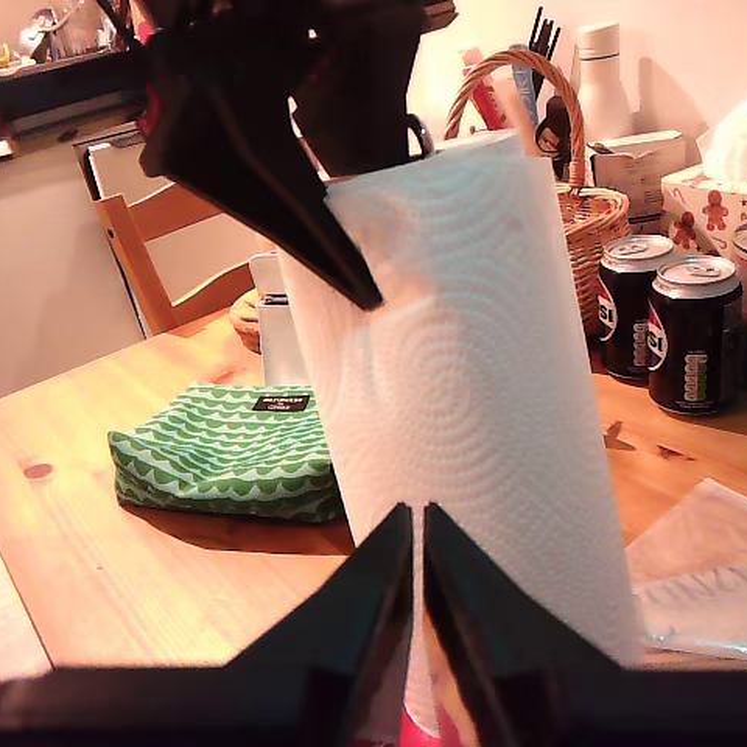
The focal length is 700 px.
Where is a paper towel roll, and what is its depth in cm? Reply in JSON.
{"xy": [455, 396], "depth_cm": 21.9}
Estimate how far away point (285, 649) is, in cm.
8.1
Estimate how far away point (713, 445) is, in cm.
52.7
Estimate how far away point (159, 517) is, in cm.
55.4
